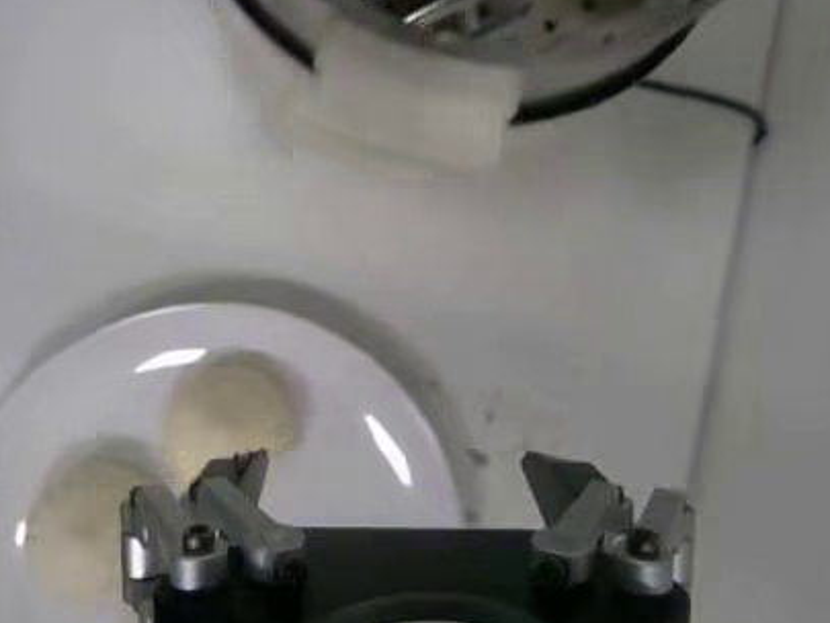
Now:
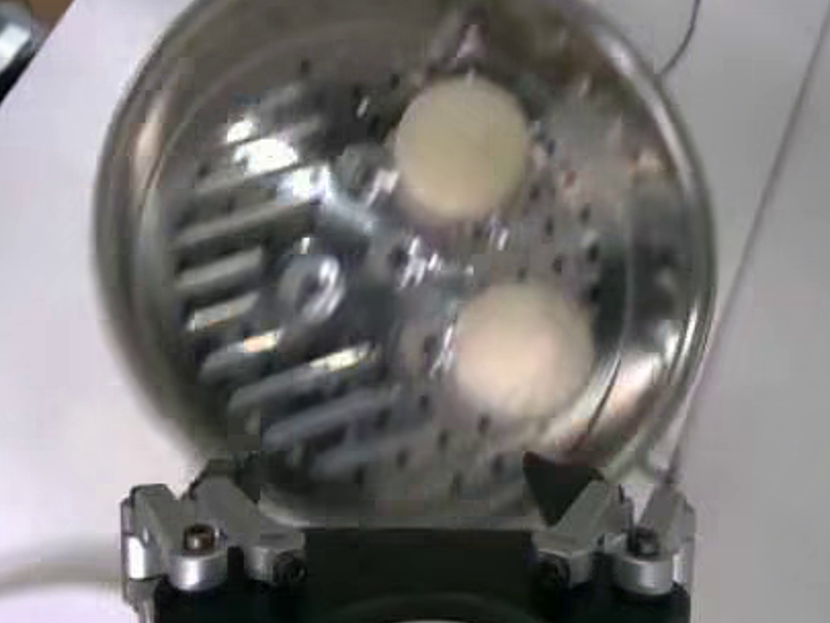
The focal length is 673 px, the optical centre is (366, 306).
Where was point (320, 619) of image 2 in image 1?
on the gripper
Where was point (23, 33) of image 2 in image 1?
out of view
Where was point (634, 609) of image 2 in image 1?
on the gripper
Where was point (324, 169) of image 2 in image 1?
out of view
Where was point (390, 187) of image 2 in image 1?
out of view
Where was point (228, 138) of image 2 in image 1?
out of view
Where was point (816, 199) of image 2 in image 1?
out of view
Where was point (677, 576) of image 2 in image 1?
on the gripper
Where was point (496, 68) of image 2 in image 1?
out of view
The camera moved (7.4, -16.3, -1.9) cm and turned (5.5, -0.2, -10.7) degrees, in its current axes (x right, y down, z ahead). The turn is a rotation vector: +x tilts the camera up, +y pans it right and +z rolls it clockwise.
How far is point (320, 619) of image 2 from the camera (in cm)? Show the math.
Same point in image 1: it moves with the camera, so can't triangulate
Depth by eye ≈ 12.9 cm
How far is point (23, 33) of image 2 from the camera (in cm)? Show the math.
Same point in image 1: out of view, so can't triangulate
Depth by eye ≈ 107.8 cm
